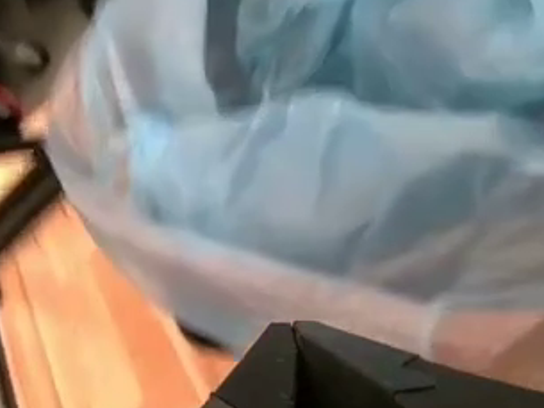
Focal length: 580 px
- What's the z-distance of pixel (403, 375) from the camera?
- approx. 7.2cm
- Can you tell how far pixel (66, 269) is from the camera?
- approx. 61.7cm
- Estimate how far from the lens pixel (270, 373) is.
- approx. 7.9cm
- Of pixel (106, 380) and pixel (0, 139), which has the smaller depth?
- pixel (106, 380)
